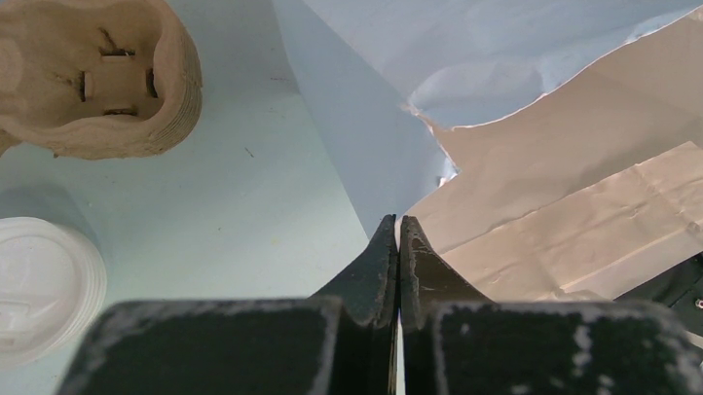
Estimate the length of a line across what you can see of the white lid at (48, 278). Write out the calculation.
Real span ≈ 8.2 cm
Edges: (48, 222), (48, 351)
Apparent span = 351 − 222 = 129 px
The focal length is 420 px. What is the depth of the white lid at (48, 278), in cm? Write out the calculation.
Depth = focal length × real span ÷ apparent span = 420 × 8.2 ÷ 129 = 26.7 cm
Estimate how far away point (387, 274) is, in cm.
9.1
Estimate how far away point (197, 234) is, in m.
0.322
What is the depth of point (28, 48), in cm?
25.7
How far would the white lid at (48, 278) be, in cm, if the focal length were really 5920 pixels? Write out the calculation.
Depth = focal length × real span ÷ apparent span = 5920 × 8.2 ÷ 129 = 376.3 cm
